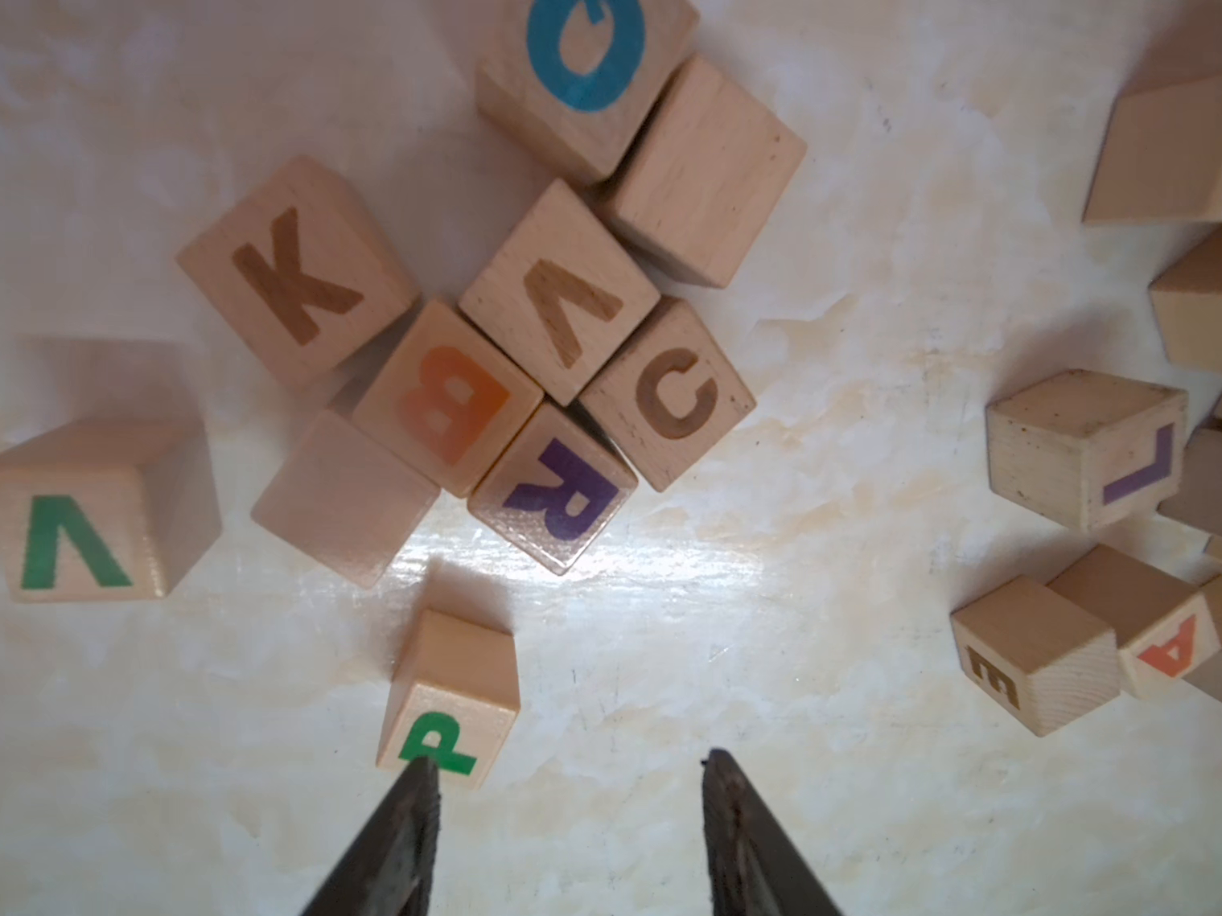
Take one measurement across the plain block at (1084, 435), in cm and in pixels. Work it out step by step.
Physical size ≈ 4.4 cm
Edge pixels: (1077, 529), (1090, 372)
Size in pixels = sqrt((1090 - 1077)^2 + (529 - 372)^2) = 158 px
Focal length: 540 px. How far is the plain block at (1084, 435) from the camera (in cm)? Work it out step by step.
Distance from the camera = focal length * physical size / size in pixels = 540 * 4.4 / 158 = 15.0 cm
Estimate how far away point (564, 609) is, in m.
0.17
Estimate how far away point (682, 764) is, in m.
0.20
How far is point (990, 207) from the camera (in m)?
0.14
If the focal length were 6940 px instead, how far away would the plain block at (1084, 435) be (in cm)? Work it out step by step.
Distance from the camera = focal length * physical size / size in pixels = 6940 * 4.4 / 158 = 193.3 cm
